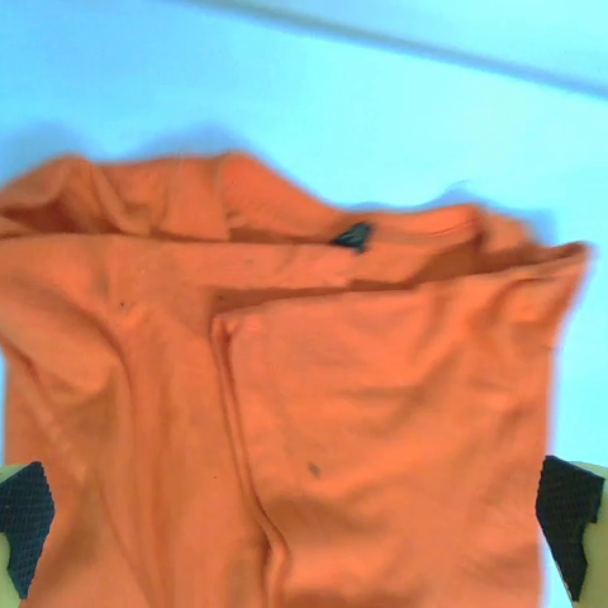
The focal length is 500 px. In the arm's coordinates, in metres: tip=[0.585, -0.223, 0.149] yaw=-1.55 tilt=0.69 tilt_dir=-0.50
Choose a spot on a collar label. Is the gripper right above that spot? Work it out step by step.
Collar label: pixel (352, 233)
Spot straight below the gripper: (180, 426)
Error right in the picture ≈ 0.080 m
Error up in the picture ≈ 0.087 m
Picture right, in the arm's axes = (cos(yaw), sin(yaw)) = (cos(-1.55), sin(-1.55)) = (0.021, -1.000)
Picture up, in the arm's axes = (-sin(yaw), cos(yaw)) = (1.000, 0.021)
Move = error right × picture right + error up × picture up = 0.080 × (0.021, -1.000) + 0.087 × (1.000, 0.021) = (0.089, -0.078) m
Target = tip + move = (0.585, -0.223) + (0.089, -0.078) = (0.674, -0.301) m
Length of the move = √(0.089² + (-0.078)²) = 0.118 m
Lined up (within 0.02 m)? 0.118 ≥ 0.02, so no
